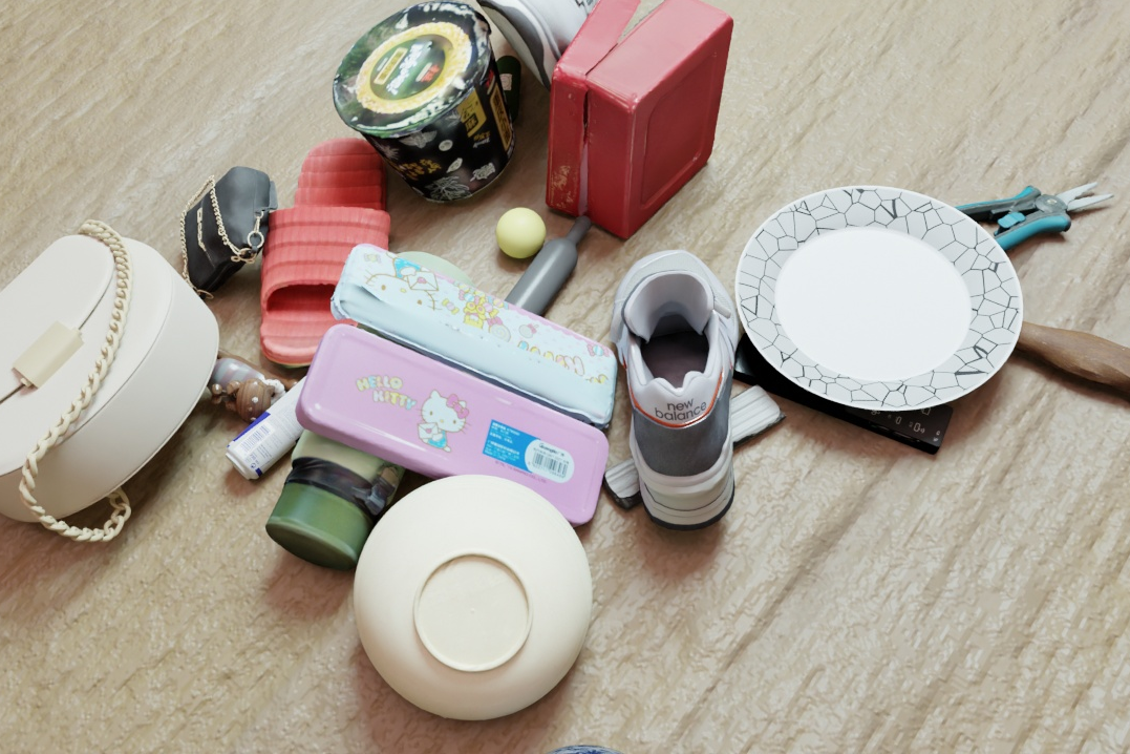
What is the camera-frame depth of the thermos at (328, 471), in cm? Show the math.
Edges: (448, 260), (300, 559)
Actual size parallel to the image plane ≈ 23.5 cm
Apparent size = √((448 − 300)² + (559 − 260)²) = 334 px
Focal length ≈ 960 px
Distance = focal length × actual size ÷ apparent size = 960 × 23.5 ÷ 334 = 67.5 cm
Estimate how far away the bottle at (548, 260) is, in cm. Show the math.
Edges: (587, 217), (523, 308)
Actual size parallel to the image plane ≈ 8.8 cm
Apparent size = √((587 − 523)² + (308 − 217)²) = 111 px
Distance = focal length × actual size ÷ apparent size = 960 × 8.8 ÷ 111 = 76.1 cm
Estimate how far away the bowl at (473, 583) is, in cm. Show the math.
Edges: (473, 475), (473, 720)
Actual size parallel to the image plane ≈ 14.5 cm
Apparent size = 720 − 475 = 245 px
Distance = focal length × actual size ÷ apparent size = 960 × 14.5 ÷ 245 = 56.8 cm
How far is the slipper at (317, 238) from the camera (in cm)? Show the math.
Edges: (381, 158), (262, 352)
Actual size parallel to the image plane ≈ 18.5 cm
Apparent size = √((381 − 262)² + (352 − 158)²) = 228 px
Distance = focal length × actual size ÷ apparent size = 960 × 18.5 ÷ 228 = 77.9 cm
